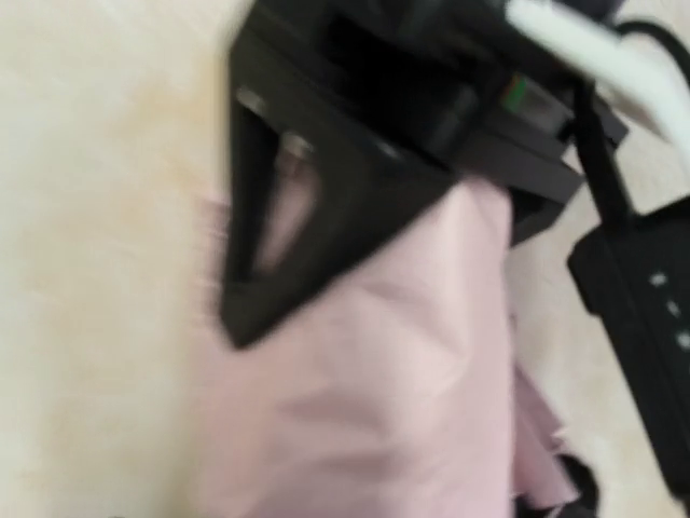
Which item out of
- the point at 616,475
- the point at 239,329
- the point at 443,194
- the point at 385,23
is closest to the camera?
the point at 385,23

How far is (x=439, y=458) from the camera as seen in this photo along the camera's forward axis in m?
0.098

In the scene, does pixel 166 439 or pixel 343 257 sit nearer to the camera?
pixel 343 257

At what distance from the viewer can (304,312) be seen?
117 millimetres

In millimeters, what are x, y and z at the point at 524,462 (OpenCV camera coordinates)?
(52, 57, 146)

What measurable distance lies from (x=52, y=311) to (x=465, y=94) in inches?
4.75

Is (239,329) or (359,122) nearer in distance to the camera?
(359,122)

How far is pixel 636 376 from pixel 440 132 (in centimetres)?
4.8

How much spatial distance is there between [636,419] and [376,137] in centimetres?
26.5

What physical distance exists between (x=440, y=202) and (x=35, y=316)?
111mm

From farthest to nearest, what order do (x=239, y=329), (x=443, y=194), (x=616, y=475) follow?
(x=616, y=475)
(x=239, y=329)
(x=443, y=194)

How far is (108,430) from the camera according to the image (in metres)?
0.142

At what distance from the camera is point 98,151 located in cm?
15.5

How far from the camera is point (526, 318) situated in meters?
0.237

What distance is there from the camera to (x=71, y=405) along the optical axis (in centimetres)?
13.9

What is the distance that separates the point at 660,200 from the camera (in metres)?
0.326

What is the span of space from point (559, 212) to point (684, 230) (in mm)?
63

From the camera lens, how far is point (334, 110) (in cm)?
9.3

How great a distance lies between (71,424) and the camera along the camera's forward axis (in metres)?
0.138

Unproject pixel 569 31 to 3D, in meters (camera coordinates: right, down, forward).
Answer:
(0.039, -0.039, 0.085)

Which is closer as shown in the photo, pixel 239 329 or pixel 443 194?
pixel 443 194

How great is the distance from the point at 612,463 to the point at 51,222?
27.4 centimetres

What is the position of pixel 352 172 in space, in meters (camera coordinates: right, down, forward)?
(0.002, -0.015, 0.093)
